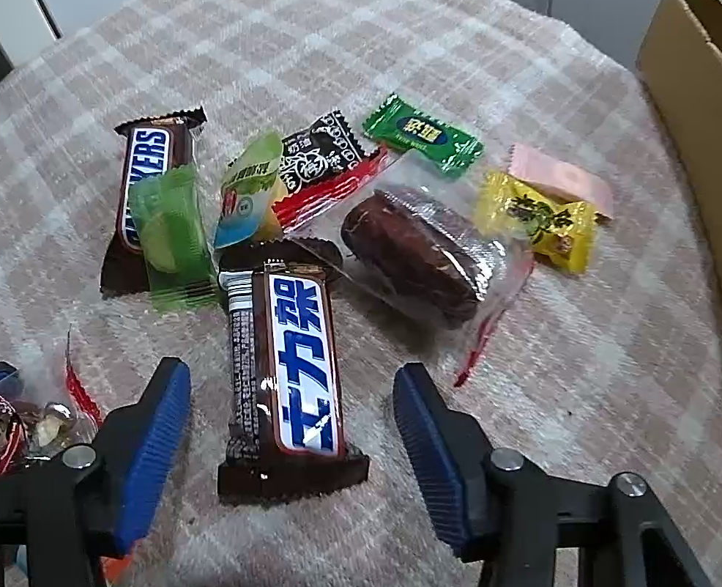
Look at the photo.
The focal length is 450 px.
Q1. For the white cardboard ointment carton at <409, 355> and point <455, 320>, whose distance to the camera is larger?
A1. not in view

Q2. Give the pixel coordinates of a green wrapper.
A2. <174, 240>

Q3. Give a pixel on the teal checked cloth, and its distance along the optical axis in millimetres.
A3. teal checked cloth not found

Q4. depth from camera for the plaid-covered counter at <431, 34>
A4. about 212 mm

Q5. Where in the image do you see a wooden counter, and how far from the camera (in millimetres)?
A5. not found

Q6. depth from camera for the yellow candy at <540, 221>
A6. about 154 mm

